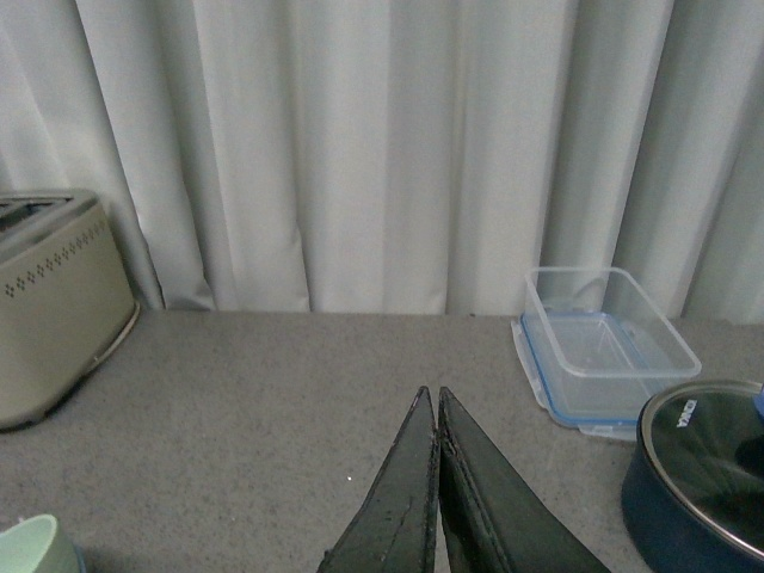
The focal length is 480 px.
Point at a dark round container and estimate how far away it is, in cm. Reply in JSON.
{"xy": [707, 525], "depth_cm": 30.0}
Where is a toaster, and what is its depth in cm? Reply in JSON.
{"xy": [69, 307], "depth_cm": 53.0}
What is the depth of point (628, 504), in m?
0.38
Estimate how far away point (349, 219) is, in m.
0.60
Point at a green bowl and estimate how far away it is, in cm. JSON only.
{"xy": [36, 546], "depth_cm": 30.2}
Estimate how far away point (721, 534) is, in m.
0.29
